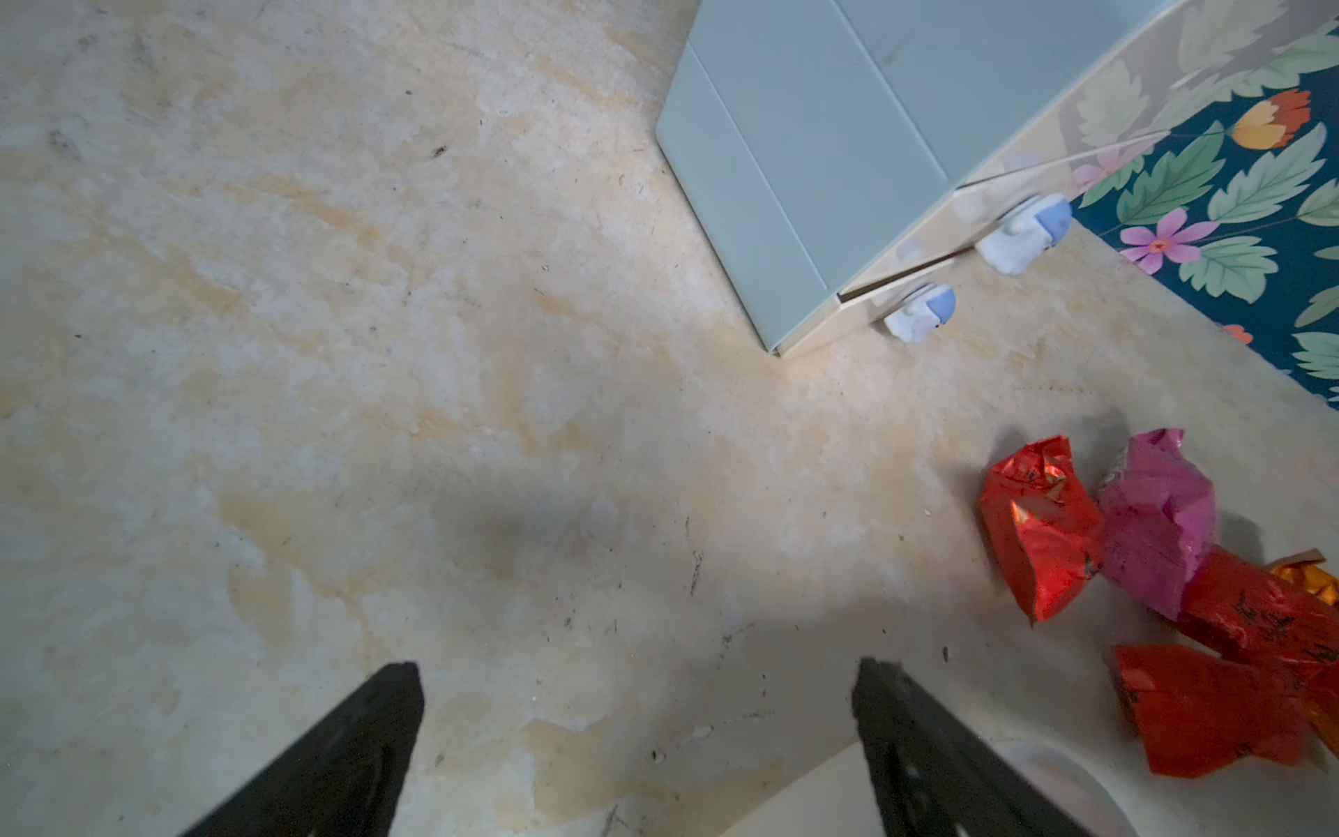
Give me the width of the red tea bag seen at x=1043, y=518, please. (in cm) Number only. 5
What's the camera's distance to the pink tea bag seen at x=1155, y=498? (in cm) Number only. 23
